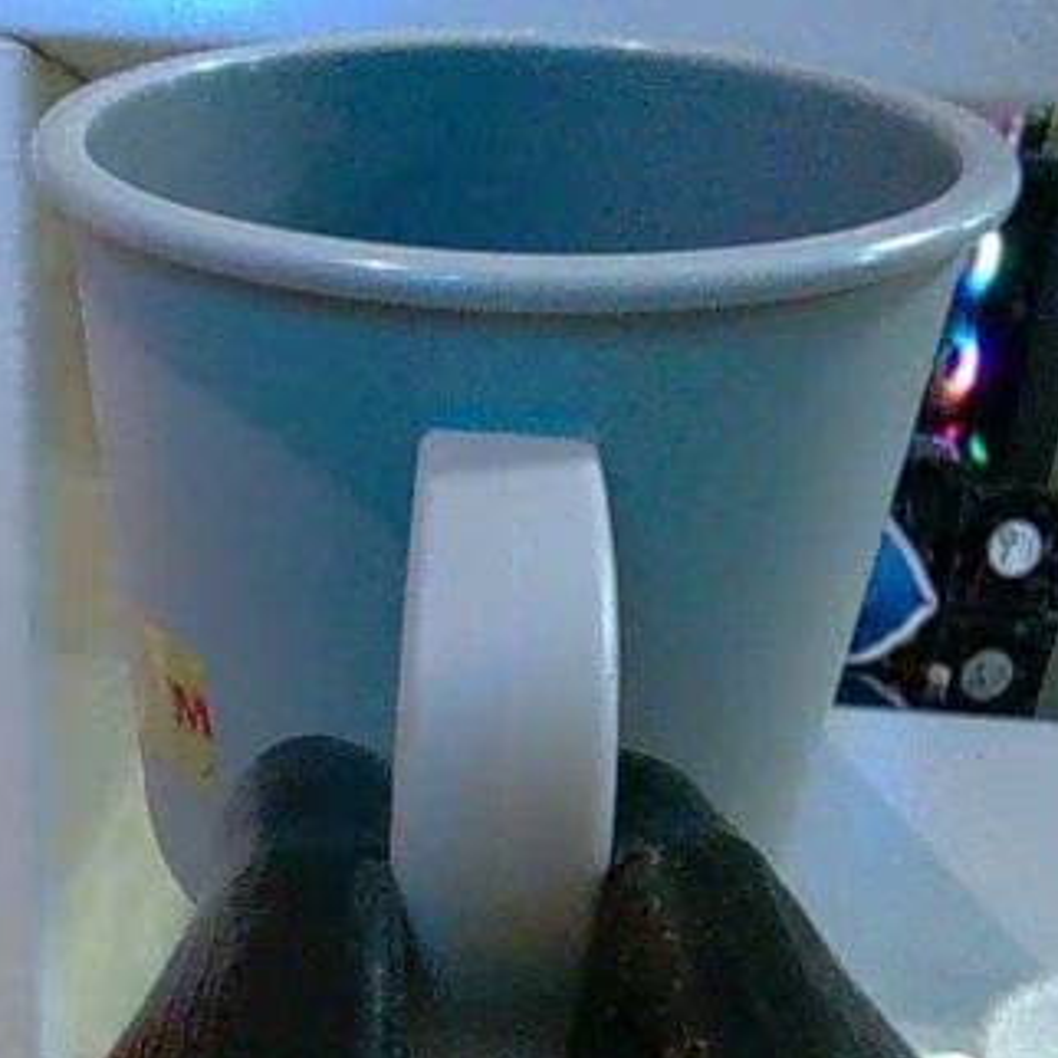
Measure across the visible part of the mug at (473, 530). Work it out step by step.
Physical span ~ 7.4 cm
Opposite edges: (94, 393), (838, 662)
Apparent span = sqrt((838 - 94)**2 + (662 - 393)**2) = 791 px
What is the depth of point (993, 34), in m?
0.24
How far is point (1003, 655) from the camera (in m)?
1.08
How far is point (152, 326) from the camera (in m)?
0.10
